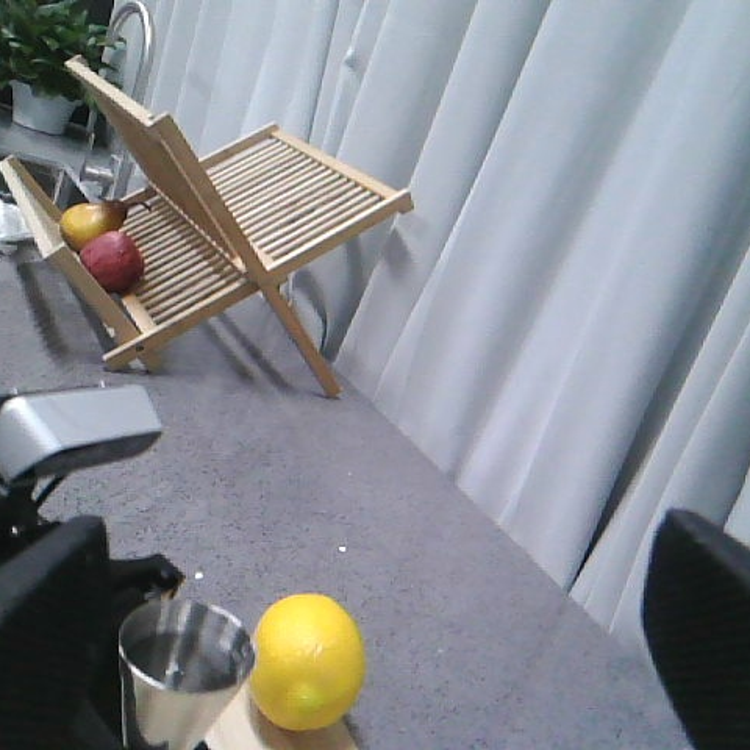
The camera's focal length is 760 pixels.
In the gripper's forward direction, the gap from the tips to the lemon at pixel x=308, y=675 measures 21.3 cm.
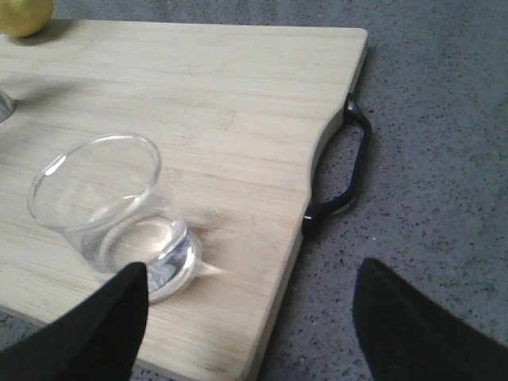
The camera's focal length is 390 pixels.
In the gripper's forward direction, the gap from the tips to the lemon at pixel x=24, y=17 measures 29.1 cm.
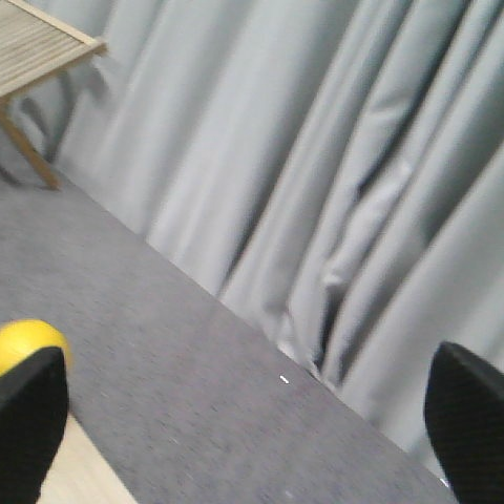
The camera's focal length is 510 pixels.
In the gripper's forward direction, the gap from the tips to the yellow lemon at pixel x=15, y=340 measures 25.5 cm.
